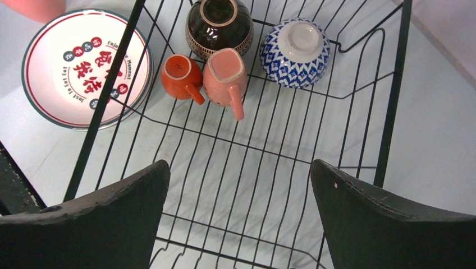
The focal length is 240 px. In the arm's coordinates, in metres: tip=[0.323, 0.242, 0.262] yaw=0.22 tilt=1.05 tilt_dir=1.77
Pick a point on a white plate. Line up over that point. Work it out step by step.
White plate: at (73, 46)
Where the gripper would land: (235, 170)
Error right in the image ≈ -0.270 m
Error up in the image ≈ 0.206 m
Image right, in the arm's axes = (cos(yaw), sin(yaw)) = (cos(0.22), sin(0.22)) = (0.976, 0.218)
Image up, in the arm's axes = (-sin(yaw), cos(yaw)) = (-0.218, 0.976)
Move = error right × image right + error up × image up = -0.270 × (0.976, 0.218) + 0.206 × (-0.218, 0.976) = (-0.308, 0.142) m
Target = tip + move = (0.323, 0.242) + (-0.308, 0.142) = (0.015, 0.384) m
Length of the move = √((-0.308)² + 0.142²) = 0.339 m
Already lined up (within 0.02 m)? 0.339 ≥ 0.02, so no
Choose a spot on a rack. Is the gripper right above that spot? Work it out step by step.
Rack: at (240, 221)
Where the gripper would land: (235, 170)
Error right in the image ≈ 0.008 m
Error up in the image ≈ -0.079 m
Image right, in the arm's axes = (cos(yaw), sin(yaw)) = (cos(0.22), sin(0.22)) = (0.976, 0.218)
Image up, in the arm's axes = (-sin(yaw), cos(yaw)) = (-0.218, 0.976)
Move = error right × image right + error up × image up = 0.008 × (0.976, 0.218) + (-0.079) × (-0.218, 0.976) = (0.025, -0.075) m
Target = tip + move = (0.323, 0.242) + (0.025, -0.075) = (0.348, 0.167) m
Length of the move = √(0.025² + (-0.075)²) = 0.079 m
Lined up (within 0.02 m)? 0.079 ≥ 0.02, so no
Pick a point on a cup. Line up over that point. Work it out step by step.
Cup: at (181, 75)
Where the gripper would land: (235, 170)
Error right in the image ≈ -0.076 m
Error up in the image ≈ 0.131 m
Image right, in the arm's axes = (cos(yaw), sin(yaw)) = (cos(0.22), sin(0.22)) = (0.976, 0.218)
Image up, in the arm's axes = (-sin(yaw), cos(yaw)) = (-0.218, 0.976)
Move = error right × image right + error up × image up = -0.076 × (0.976, 0.218) + 0.131 × (-0.218, 0.976) = (-0.103, 0.111) m
Target = tip + move = (0.323, 0.242) + (-0.103, 0.111) = (0.220, 0.353) m
Length of the move = √((-0.103)² + 0.111²) = 0.151 m
Already lined up (within 0.02 m)? 0.151 ≥ 0.02, so no
